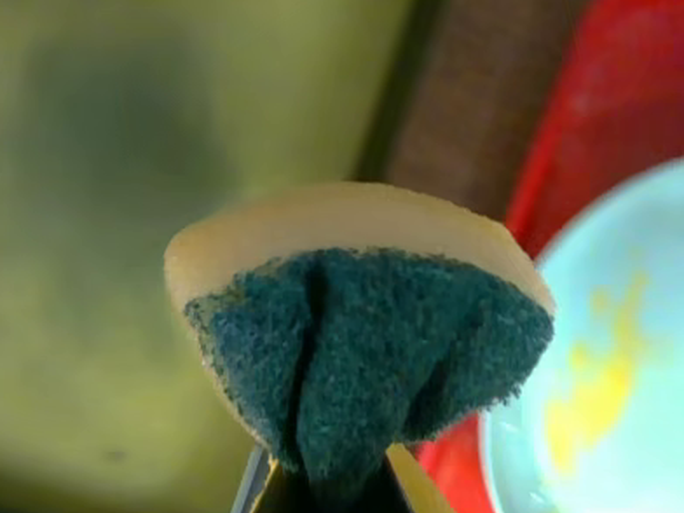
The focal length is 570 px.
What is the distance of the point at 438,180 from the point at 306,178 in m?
0.050

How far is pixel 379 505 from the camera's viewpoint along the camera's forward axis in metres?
0.068

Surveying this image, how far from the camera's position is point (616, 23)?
21.2cm

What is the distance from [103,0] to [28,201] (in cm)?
7.7

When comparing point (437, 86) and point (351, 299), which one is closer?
point (351, 299)

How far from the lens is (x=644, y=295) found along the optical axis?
217 mm

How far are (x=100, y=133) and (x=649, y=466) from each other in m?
0.247

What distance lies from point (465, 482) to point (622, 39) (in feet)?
0.587

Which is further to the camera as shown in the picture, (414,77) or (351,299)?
(414,77)

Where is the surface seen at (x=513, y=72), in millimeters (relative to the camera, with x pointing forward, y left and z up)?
(213, -64, 69)

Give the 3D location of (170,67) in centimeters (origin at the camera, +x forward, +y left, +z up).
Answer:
(20.5, 6.2, 6.8)

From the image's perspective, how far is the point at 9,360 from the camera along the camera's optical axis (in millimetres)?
207

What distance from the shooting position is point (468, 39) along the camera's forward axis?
8.34 inches

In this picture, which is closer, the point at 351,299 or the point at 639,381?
the point at 351,299

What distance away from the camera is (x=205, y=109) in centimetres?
20.6

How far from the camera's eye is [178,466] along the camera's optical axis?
0.213 metres

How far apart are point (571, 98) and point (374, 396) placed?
181 mm

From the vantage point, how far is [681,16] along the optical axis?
0.212 meters

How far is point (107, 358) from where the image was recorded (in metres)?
0.209

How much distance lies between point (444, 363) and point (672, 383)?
0.189 metres

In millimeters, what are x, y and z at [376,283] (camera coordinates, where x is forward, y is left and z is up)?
(69, -4, -3)
